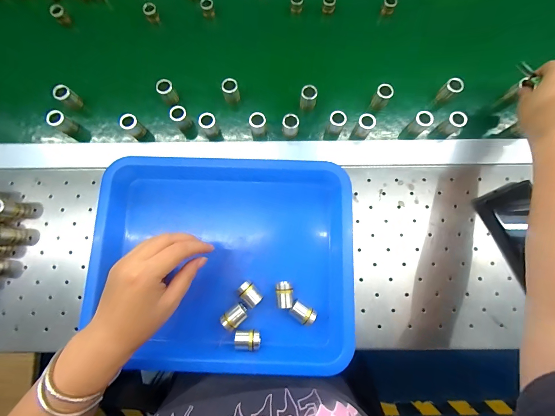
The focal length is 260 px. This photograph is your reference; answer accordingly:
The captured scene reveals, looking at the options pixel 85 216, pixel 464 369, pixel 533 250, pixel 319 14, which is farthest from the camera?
pixel 319 14

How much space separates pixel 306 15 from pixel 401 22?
0.549ft

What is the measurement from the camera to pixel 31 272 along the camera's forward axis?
34.6 cm

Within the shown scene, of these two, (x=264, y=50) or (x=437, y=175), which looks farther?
(x=264, y=50)

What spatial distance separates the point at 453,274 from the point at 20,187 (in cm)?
60.5

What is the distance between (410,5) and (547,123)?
300 mm

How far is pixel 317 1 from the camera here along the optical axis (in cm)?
42.7

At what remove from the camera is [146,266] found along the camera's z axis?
0.234m

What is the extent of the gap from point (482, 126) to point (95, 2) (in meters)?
0.681

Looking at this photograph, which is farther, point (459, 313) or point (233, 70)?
point (233, 70)

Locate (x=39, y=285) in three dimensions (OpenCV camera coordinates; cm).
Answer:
(-31.7, 10.3, 34.5)

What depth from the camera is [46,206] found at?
36.9 centimetres

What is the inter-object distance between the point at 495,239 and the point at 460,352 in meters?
0.158

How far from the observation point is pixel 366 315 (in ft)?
1.110

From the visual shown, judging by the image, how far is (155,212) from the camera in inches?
14.53

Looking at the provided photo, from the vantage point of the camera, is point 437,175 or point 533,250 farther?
point 437,175

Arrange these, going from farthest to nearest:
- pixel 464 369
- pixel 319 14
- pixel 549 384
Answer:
pixel 319 14
pixel 464 369
pixel 549 384

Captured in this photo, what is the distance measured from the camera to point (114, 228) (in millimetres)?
336

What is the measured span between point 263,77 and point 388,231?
0.326 m

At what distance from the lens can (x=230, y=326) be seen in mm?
317

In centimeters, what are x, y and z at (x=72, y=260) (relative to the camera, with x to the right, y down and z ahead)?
(-27.6, 7.1, 34.9)

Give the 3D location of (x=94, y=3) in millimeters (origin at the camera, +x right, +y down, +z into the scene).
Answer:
(-299, -335, 425)

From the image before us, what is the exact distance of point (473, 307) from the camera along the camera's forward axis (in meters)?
0.340
